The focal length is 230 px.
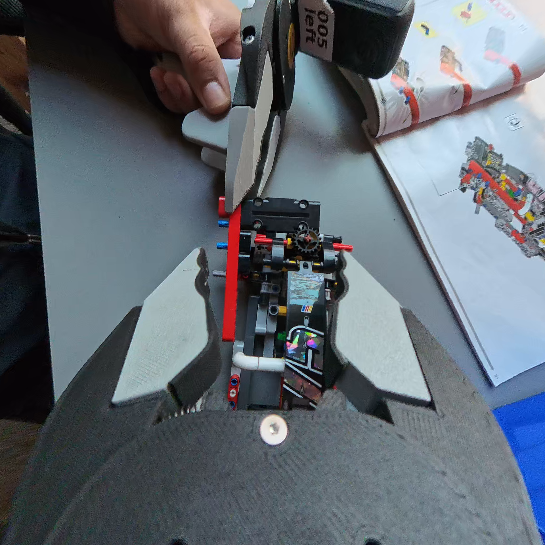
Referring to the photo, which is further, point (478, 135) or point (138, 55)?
point (478, 135)

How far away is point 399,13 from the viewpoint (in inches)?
5.59

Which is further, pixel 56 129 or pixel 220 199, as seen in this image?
pixel 56 129

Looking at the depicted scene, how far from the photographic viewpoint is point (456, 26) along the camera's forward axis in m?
0.230

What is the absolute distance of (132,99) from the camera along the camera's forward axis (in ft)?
0.727

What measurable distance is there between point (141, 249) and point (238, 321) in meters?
0.106

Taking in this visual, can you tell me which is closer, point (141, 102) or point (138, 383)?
point (138, 383)

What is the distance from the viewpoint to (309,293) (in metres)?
0.142

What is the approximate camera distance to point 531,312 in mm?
208

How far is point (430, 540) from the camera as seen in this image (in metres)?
0.037

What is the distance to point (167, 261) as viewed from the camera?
0.202m

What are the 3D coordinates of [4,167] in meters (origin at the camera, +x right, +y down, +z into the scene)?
(-0.253, -0.099, 0.215)

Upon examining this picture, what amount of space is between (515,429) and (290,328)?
0.185 metres

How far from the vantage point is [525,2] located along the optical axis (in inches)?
10.32

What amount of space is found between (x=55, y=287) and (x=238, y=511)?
236mm

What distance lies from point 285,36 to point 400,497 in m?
0.239

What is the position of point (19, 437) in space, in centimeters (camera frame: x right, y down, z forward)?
(-86.4, 56.5, 78.1)

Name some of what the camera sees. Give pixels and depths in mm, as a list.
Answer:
- open instruction booklet [471,206]: 219 mm
- grey table [118,206]: 206 mm
- pin [223,224]: 164 mm
- blue bin [524,442]: 150 mm
- red beam [231,280]: 159 mm
